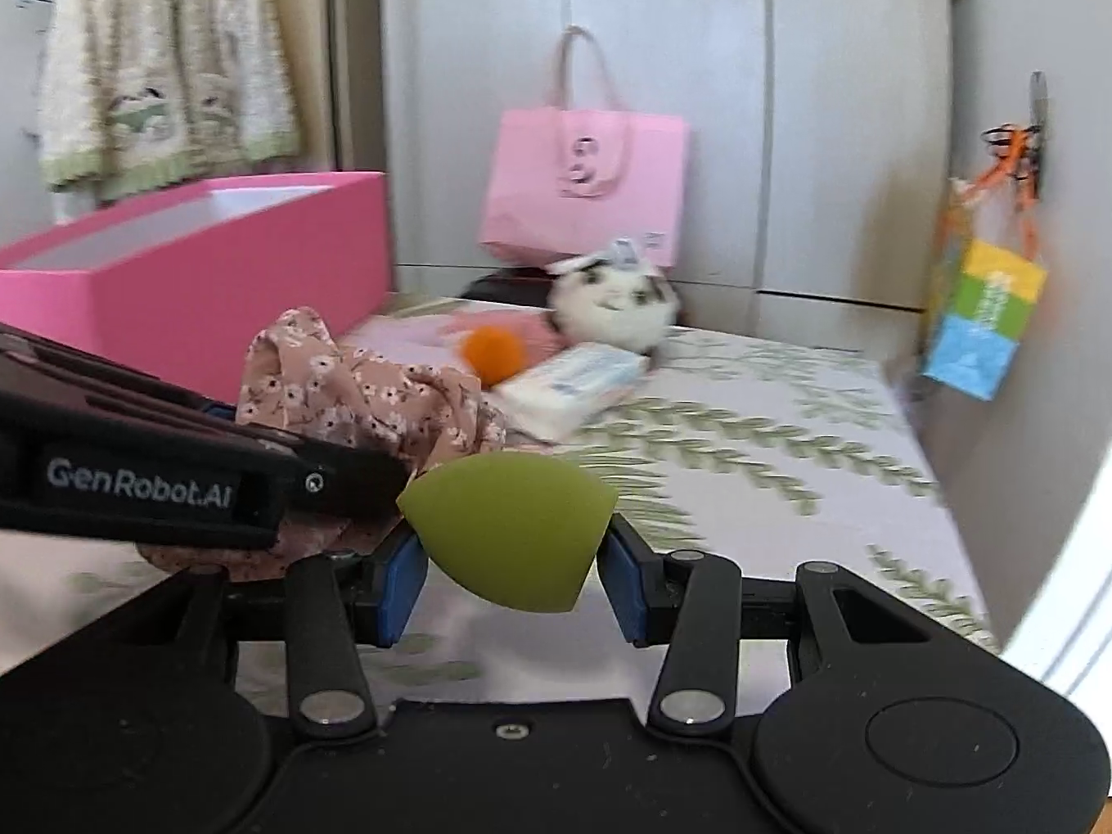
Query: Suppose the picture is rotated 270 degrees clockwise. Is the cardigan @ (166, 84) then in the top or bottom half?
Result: bottom
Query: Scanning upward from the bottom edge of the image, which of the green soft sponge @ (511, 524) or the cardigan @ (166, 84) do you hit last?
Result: the cardigan
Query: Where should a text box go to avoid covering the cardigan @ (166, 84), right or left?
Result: right
